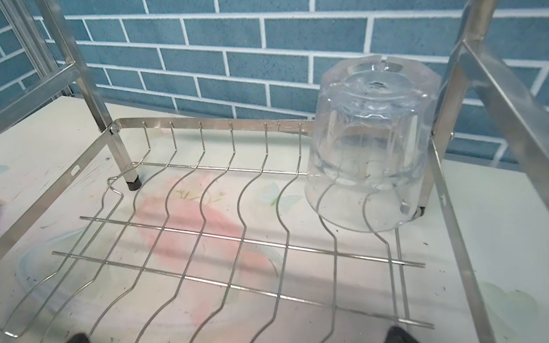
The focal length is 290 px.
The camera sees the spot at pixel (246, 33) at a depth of 388 millimeters.
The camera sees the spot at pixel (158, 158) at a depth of 387 millimeters.
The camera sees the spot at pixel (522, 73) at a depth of 317 millimeters.
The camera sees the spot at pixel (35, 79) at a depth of 560 millimeters.
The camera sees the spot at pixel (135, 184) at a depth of 341 millimeters.
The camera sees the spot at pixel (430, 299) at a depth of 241 millimeters.
